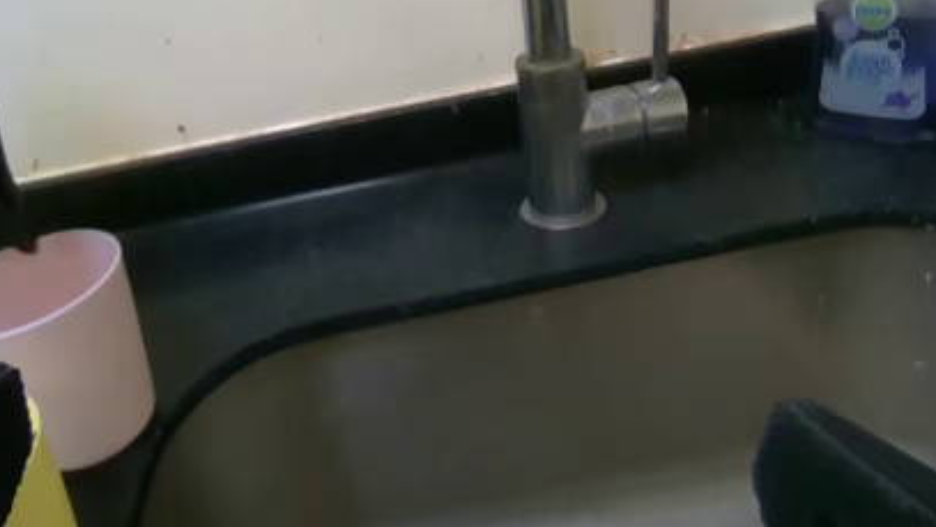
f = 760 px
Query: If the photo were rotated 90 degrees clockwise, which would be further right: the pink cup at <56, 339> or the faucet at <546, 10>?
Result: the faucet
Query: With the picture turned half a revolution, where would the faucet at <546, 10> lie relative to the gripper, right or left?
Result: left
Query: Should an alarm that triggers when the blue soap bottle at <888, 26> is left of the gripper in the camera view stay silent?
Result: yes
Query: If the arm was aimed at the blue soap bottle at <888, 26> but stopped at the faucet at <546, 10>, on which side of its target did it miss, right or left?
Result: left
Query: If you pull the pink cup at <56, 339> toward the centre of the photo, on which side of it are you, right or left?
Result: right
